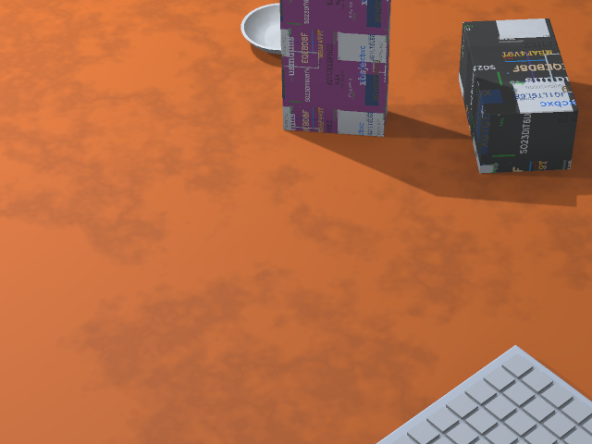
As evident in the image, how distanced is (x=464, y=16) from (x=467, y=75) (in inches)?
5.92

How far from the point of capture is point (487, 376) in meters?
1.048

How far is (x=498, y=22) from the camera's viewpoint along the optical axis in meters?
1.293

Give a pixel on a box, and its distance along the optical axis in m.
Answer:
[516, 96], 1.213 m

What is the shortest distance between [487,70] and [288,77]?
0.169 metres

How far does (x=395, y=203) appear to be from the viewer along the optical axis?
1.214m

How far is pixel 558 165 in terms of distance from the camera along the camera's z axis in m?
1.237

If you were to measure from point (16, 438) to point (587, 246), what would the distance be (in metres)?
0.473

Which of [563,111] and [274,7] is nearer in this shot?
[563,111]

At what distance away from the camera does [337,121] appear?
4.176 feet

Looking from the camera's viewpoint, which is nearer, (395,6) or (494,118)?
(494,118)

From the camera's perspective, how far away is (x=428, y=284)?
1142 millimetres

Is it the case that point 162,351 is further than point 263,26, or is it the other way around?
point 263,26

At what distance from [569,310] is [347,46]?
28.9 centimetres

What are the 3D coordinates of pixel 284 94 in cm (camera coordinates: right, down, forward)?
(-1.0, -11.0, 126.1)

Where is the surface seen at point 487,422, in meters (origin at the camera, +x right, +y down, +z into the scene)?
(0.134, 0.139, 1.017)

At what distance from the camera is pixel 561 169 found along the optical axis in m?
1.242

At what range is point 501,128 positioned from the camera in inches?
47.51
